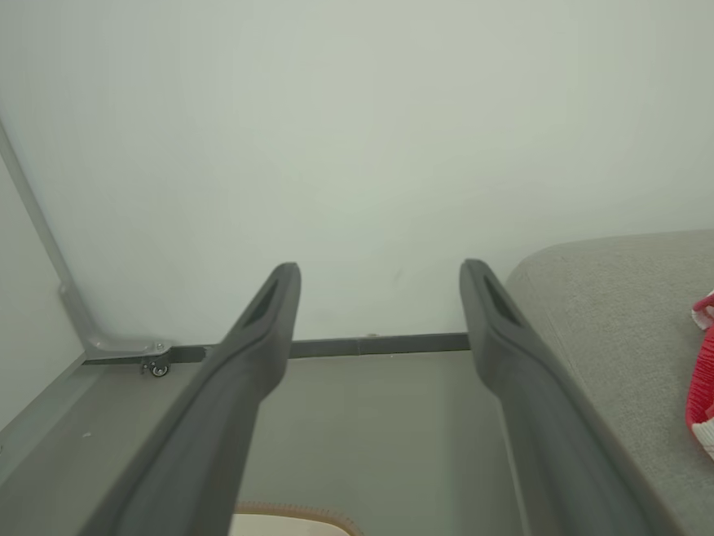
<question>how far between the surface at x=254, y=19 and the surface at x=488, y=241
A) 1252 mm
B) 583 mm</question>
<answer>B) 583 mm</answer>
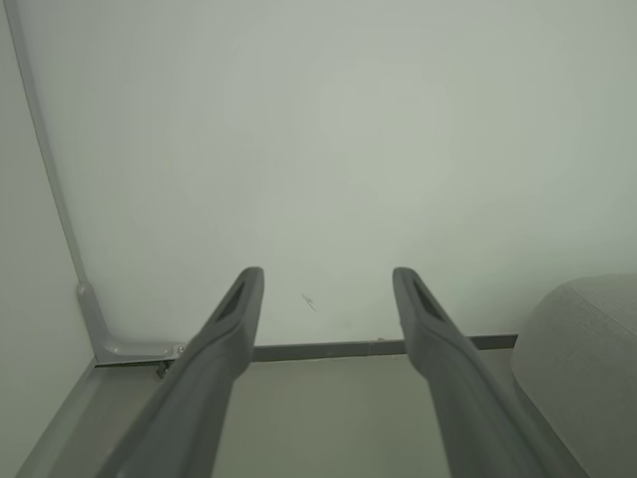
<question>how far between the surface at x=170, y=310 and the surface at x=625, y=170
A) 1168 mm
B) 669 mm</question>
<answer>A) 1168 mm</answer>
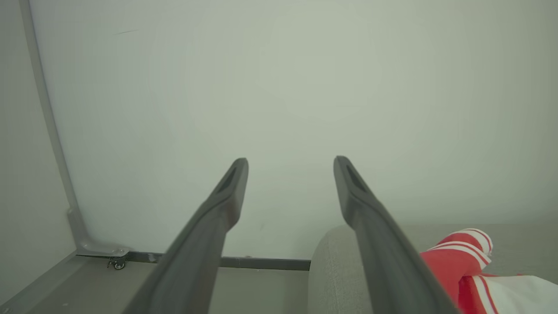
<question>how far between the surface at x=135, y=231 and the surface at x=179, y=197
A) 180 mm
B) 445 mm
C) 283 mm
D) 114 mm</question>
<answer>C) 283 mm</answer>
